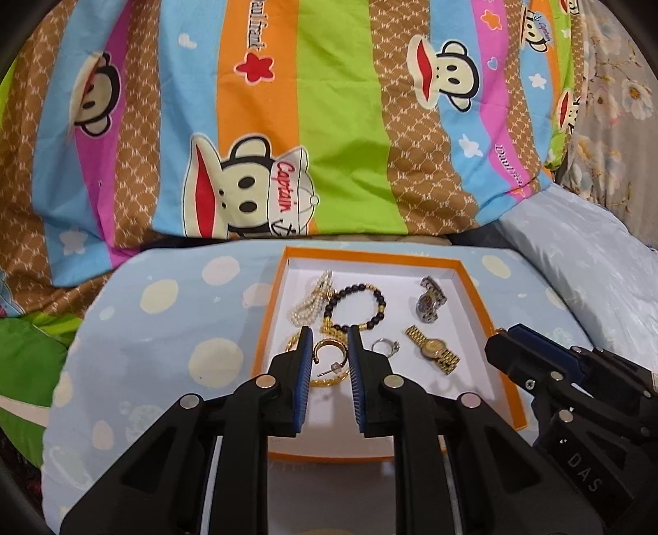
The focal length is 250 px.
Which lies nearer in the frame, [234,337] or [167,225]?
[234,337]

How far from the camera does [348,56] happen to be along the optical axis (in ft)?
1.12

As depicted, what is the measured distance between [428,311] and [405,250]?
0.363 ft

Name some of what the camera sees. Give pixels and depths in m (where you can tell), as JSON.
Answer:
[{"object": "black bead bracelet", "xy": [356, 306]}, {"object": "gold hoop earring", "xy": [329, 353]}, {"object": "silver watch", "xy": [429, 298], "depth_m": 0.245}, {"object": "orange-rimmed tray", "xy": [471, 293], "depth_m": 0.243}, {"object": "pearl strand", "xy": [312, 300]}, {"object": "striped cartoon quilt", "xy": [329, 124], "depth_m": 0.360}]

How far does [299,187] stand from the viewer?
39.0 centimetres

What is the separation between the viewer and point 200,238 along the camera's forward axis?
360 millimetres

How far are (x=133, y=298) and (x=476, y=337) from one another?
38.5 cm

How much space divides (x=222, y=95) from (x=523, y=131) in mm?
729

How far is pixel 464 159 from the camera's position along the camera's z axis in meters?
0.42

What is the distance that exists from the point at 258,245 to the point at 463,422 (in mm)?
301

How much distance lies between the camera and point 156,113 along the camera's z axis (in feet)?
0.97

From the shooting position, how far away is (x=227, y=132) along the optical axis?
317 mm

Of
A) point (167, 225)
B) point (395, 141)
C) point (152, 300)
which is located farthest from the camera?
point (395, 141)

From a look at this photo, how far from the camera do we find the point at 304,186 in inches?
15.36

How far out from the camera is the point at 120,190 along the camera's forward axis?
32.7cm

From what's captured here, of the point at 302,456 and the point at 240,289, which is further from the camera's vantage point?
the point at 240,289

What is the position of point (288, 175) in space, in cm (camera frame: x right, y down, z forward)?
(-6.3, -14.6, 37.8)

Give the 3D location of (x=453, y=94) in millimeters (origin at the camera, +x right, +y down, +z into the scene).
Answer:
(269, -373, 401)
